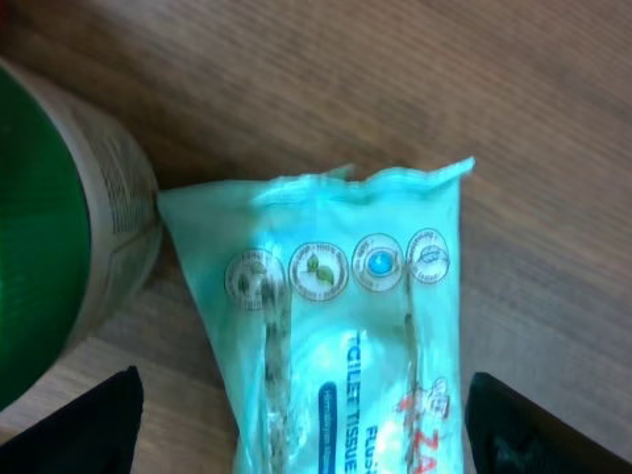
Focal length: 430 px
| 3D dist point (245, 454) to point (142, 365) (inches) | 2 |
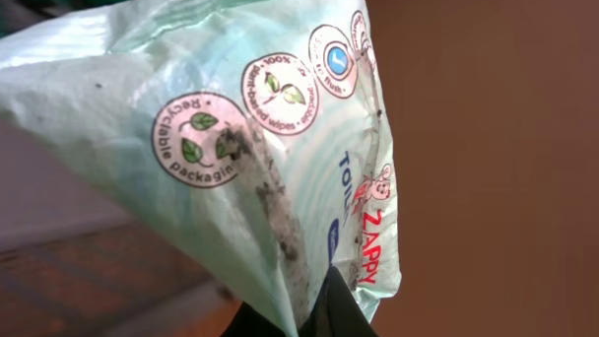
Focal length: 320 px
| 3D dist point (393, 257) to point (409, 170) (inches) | 16 |
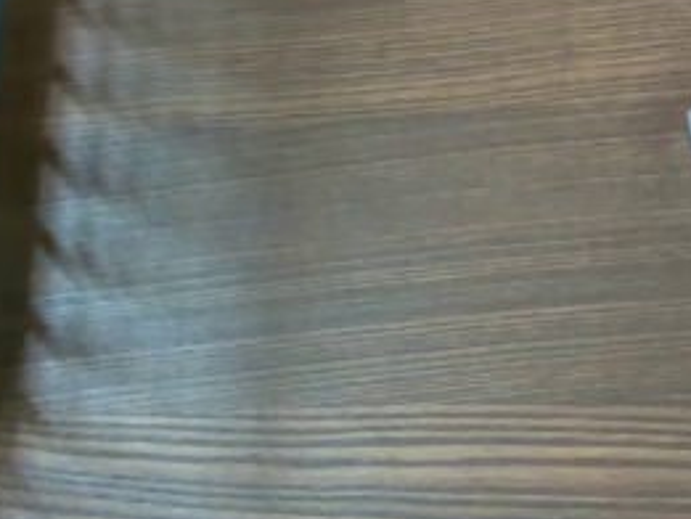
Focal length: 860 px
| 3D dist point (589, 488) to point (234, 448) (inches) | 5 |
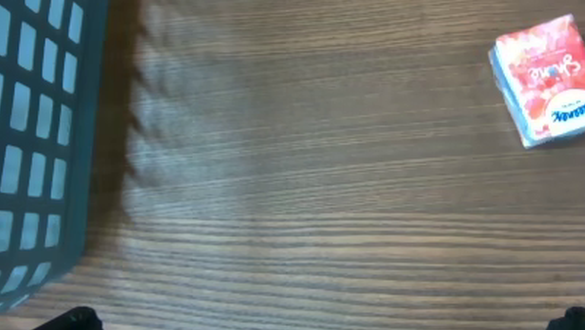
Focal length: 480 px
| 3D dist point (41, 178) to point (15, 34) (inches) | 3 |
